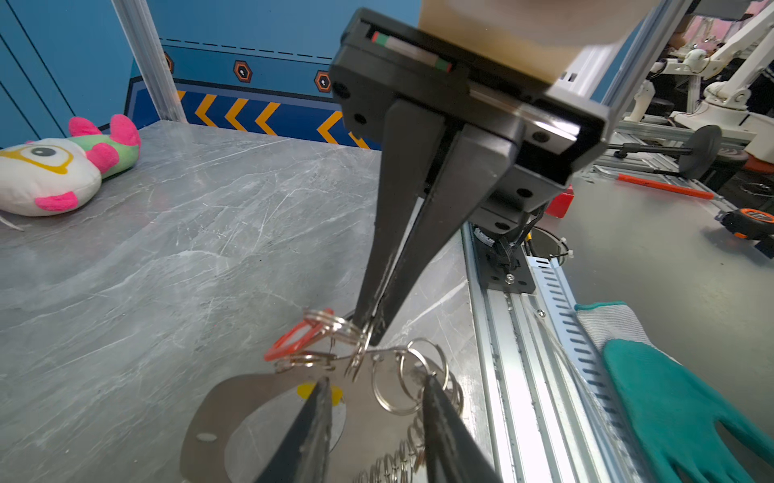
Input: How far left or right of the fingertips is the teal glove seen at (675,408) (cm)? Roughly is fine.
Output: Should be 27 centimetres right.
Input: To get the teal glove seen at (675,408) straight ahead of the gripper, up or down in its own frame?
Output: It's down in the gripper's frame.
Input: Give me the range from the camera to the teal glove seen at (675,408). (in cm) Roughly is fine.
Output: 24 centimetres or so.
